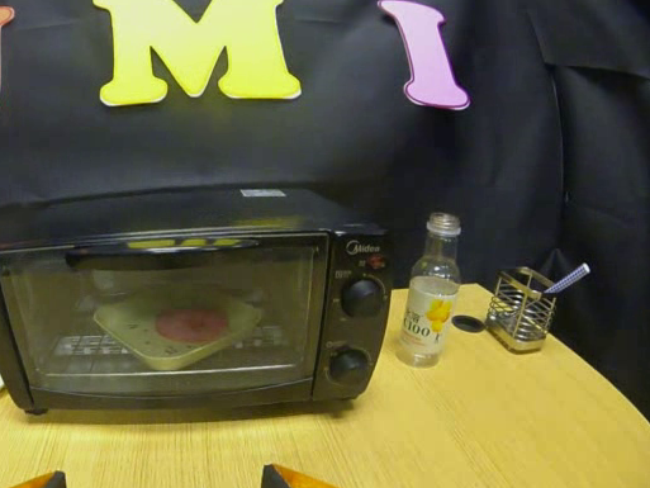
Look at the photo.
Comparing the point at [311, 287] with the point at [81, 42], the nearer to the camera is the point at [311, 287].
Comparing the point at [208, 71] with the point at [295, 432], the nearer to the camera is the point at [295, 432].
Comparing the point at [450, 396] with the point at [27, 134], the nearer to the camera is the point at [450, 396].
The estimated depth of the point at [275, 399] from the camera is 35.4 centimeters.
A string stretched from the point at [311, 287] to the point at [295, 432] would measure 15.8 centimeters.
